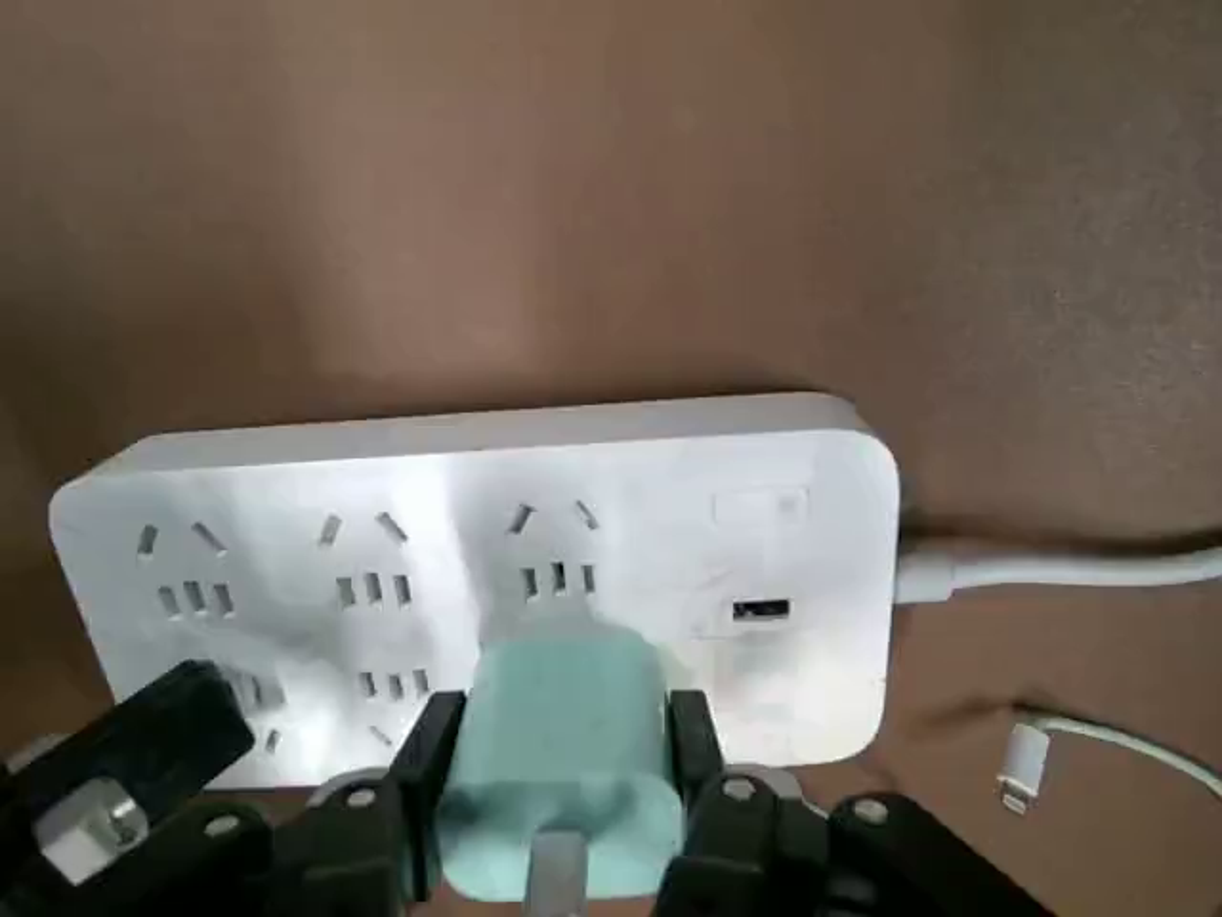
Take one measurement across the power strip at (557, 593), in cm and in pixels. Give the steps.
Actual size ≈ 18.1 cm
Opposite edges: (85, 623), (895, 572)
Size in the image = √((895 − 85)² + (623 − 572)²) = 812 px
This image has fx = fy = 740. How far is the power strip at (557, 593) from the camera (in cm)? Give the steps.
Depth = focal length × actual size ÷ size in the image = 740 × 18.1 ÷ 812 = 16.5 cm
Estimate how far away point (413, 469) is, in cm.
15.2
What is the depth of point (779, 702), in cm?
17.2
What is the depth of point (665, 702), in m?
0.147
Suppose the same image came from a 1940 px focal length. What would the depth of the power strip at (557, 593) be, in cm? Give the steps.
Depth = focal length × actual size ÷ size in the image = 1940 × 18.1 ÷ 812 = 43.2 cm
